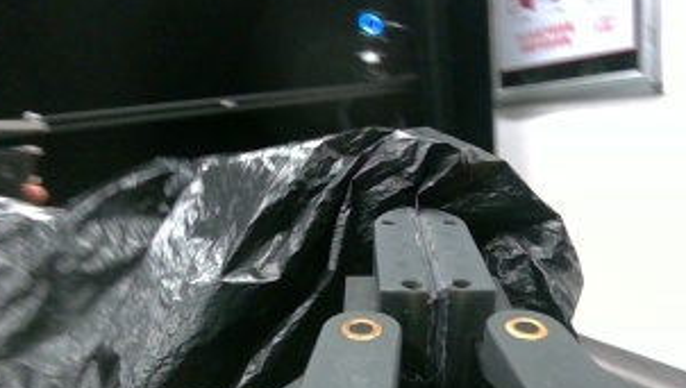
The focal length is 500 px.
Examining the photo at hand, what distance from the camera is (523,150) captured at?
1.803 meters

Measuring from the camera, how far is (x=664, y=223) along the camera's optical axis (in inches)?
55.49

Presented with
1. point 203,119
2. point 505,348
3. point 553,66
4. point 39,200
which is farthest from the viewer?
point 553,66

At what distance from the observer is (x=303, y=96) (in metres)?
1.533

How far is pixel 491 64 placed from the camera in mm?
1561

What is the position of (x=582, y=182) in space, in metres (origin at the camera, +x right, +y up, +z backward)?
(0.807, 0.038, -1.615)

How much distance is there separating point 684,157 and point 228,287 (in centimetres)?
156.3

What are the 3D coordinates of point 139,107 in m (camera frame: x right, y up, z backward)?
(-0.518, 0.219, -1.307)

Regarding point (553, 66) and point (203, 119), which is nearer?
point (203, 119)

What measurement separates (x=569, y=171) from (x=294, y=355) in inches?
67.71

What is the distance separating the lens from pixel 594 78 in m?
1.491

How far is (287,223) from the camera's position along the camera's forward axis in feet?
0.496

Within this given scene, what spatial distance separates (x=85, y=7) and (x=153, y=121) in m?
0.305

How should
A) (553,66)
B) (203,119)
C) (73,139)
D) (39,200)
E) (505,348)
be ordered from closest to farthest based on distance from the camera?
(505,348)
(39,200)
(73,139)
(203,119)
(553,66)

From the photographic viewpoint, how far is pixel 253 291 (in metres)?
0.129

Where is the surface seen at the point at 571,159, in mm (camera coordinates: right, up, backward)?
(777, 116, -1638)

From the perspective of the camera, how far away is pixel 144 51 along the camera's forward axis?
1335 millimetres

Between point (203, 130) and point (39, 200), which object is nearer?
point (39, 200)

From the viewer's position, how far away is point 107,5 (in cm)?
128.8

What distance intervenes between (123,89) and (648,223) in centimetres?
154.9

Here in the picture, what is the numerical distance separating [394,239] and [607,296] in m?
1.782

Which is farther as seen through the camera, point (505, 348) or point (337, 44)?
point (337, 44)

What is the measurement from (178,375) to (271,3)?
1.510 metres
